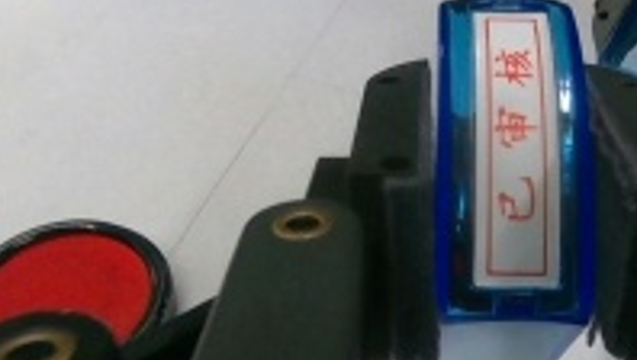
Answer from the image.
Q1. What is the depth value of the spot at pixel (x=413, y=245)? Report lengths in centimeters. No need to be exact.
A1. 8

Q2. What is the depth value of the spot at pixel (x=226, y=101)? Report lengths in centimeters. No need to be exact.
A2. 35

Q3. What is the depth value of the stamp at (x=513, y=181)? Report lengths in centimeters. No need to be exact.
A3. 9

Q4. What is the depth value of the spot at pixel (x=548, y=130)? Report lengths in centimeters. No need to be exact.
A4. 9

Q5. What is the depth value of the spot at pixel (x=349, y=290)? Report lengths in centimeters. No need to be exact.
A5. 7

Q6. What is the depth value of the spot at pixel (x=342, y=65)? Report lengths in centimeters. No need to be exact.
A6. 37

